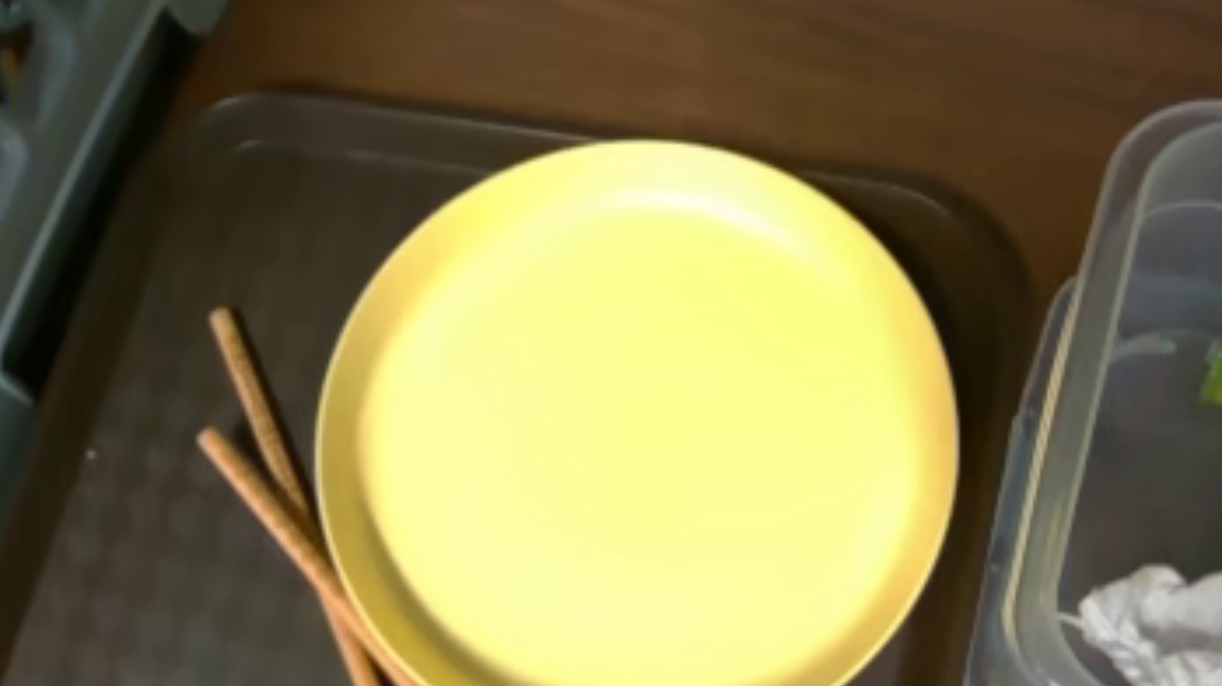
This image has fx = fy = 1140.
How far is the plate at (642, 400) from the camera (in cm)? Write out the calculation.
True size ~ 18.6 cm
Opposite edges: (320, 449), (957, 449)
Size in pixels = 957 - 320 = 637 px
Distance = focal length * true size / size in pixels = 1140 * 18.6 / 637 = 33.3 cm
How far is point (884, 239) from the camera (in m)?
0.35
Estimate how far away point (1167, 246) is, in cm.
28.0
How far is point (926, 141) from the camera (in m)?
0.35
